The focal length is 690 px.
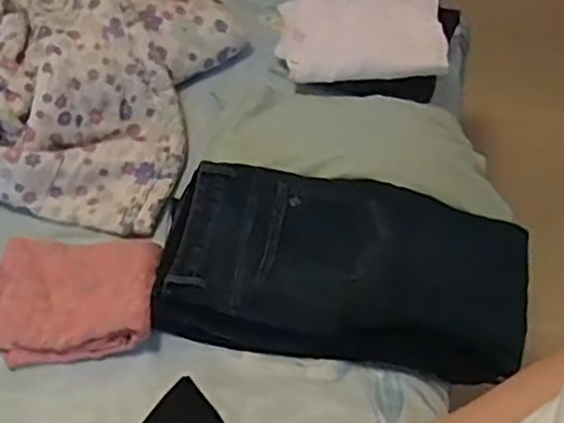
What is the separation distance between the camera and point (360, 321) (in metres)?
0.908

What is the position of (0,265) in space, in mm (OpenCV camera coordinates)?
(-406, 78, 997)

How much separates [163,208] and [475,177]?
0.530 metres

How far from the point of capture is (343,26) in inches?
45.83

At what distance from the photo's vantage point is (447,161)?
1.165 meters

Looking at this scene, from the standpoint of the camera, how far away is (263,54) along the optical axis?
120.6 centimetres

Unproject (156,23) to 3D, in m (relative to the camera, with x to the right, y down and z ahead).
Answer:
(-0.210, -0.314, 1.146)

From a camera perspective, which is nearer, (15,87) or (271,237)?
(271,237)

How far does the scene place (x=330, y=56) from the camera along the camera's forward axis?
1.168 meters

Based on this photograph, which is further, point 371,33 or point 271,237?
point 371,33

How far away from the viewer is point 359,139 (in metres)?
1.131

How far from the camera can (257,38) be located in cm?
121.1

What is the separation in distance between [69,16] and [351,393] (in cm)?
74.1

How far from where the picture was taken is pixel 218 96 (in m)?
1.161

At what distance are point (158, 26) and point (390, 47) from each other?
38.9 cm

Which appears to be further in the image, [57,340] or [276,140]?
[276,140]

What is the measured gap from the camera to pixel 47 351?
3.107ft

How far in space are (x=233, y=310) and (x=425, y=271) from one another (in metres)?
0.264

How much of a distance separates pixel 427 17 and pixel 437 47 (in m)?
0.058

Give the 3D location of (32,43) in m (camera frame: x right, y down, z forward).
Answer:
(-0.393, -0.265, 1.085)

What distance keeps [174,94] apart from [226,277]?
1.251 feet
